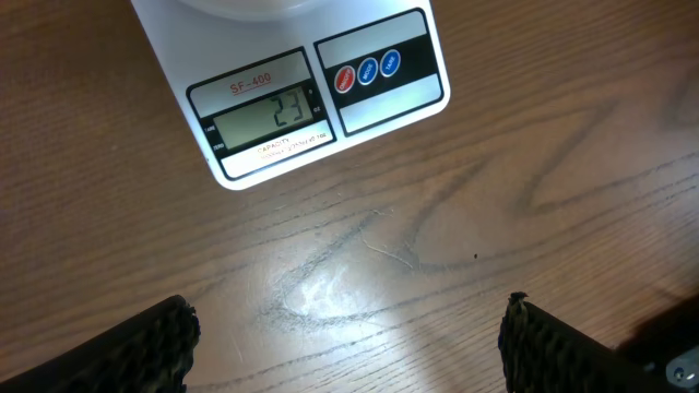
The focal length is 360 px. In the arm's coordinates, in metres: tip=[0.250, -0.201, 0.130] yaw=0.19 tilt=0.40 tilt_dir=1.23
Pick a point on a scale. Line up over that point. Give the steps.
Scale: pixel (301, 80)
Where the gripper would land: (305, 225)
Error right in the image ≈ -0.004 m
Error up in the image ≈ 0.086 m
Image right, in the arm's axes = (cos(yaw), sin(yaw)) = (cos(0.19), sin(0.19)) = (0.982, 0.189)
Image up, in the arm's axes = (-sin(yaw), cos(yaw)) = (-0.189, 0.982)
Move = error right · image right + error up · image up = -0.004 · (0.982, 0.189) + 0.086 · (-0.189, 0.982) = (-0.020, 0.084) m
New position = tip + move = (0.250, -0.201) + (-0.020, 0.084) = (0.230, -0.117) m
Length of the move = √((-0.020)² + 0.084²) = 0.086 m
Lined up to begin with (within 0.02 m)? 0.086 ≥ 0.02, so no
